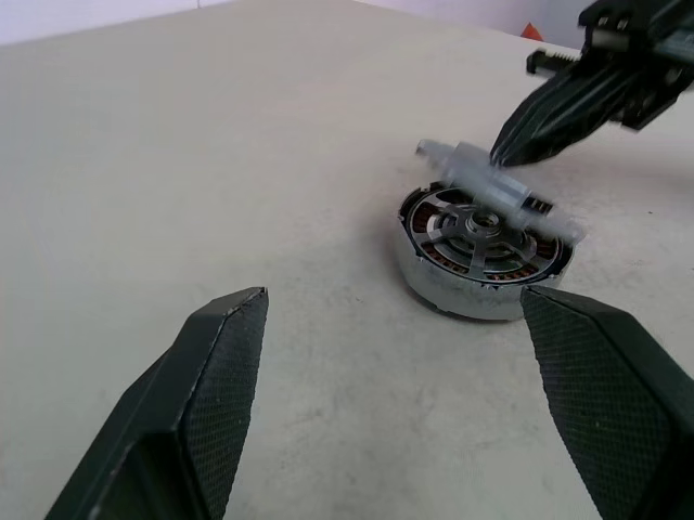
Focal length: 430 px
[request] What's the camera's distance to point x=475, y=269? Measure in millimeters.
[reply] About 192mm
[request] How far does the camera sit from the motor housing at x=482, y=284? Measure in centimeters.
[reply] About 18.5cm
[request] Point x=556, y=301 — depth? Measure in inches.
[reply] About 3.5in
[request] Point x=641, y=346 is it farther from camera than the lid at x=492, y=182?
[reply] Nope
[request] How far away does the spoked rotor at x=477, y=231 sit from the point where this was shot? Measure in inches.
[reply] About 8.1in
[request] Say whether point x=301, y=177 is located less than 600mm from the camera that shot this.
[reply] Yep
